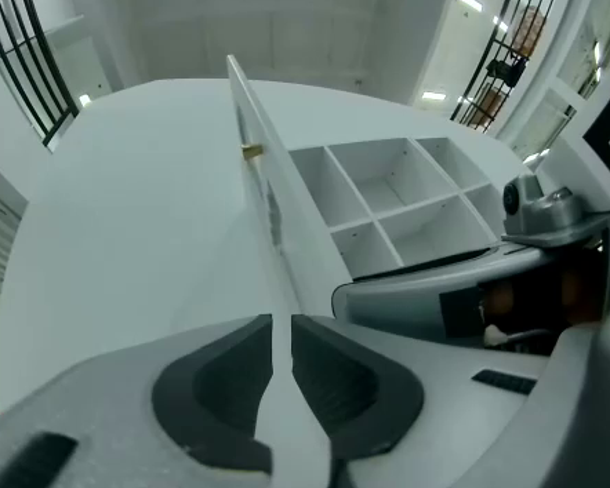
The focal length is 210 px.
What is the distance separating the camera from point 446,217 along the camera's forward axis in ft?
2.380

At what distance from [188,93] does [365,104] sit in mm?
1433

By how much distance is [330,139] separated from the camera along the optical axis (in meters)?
1.067

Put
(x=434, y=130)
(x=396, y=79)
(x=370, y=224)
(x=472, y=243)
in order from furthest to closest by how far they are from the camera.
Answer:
(x=396, y=79), (x=434, y=130), (x=472, y=243), (x=370, y=224)

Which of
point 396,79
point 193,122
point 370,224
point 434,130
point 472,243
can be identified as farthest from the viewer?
point 396,79

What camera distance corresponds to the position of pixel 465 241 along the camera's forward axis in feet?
2.223

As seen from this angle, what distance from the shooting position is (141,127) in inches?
37.12

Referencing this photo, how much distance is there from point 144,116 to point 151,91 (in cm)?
53.6

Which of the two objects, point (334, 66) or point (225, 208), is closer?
point (225, 208)

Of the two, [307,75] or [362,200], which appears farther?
[307,75]

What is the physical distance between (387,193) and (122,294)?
44.80 inches

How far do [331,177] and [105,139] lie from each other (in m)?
1.414

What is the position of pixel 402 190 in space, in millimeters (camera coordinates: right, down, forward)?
(450, -233, 902)

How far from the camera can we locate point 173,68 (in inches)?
104.05

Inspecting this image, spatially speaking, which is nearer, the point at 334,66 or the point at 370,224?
the point at 370,224

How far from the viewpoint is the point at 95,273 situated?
54.1 cm

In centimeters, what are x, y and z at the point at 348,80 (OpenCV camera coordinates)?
(114.9, -385.3, 406.2)

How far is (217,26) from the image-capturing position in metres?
2.305

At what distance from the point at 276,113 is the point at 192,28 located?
3.555m

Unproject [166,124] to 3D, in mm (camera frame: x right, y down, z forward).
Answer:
(-845, -719, 974)

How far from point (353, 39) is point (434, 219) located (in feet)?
16.044

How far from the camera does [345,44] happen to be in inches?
128.25

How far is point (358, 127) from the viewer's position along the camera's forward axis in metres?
1.191
